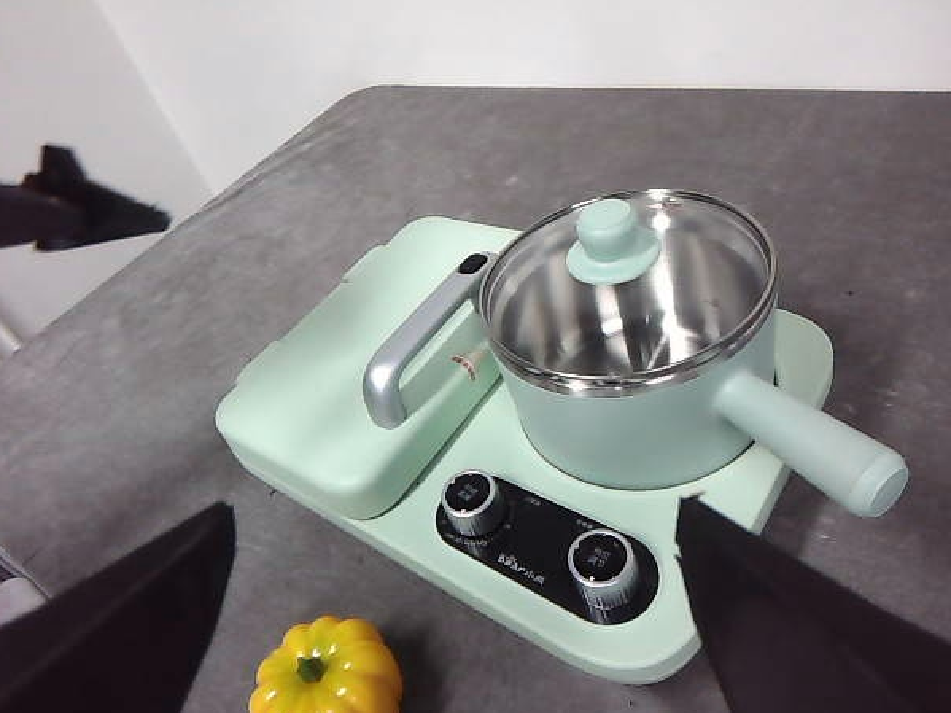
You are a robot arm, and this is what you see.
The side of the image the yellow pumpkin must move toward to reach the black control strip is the right.
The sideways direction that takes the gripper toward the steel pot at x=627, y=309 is right.
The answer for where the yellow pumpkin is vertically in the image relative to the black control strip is down.
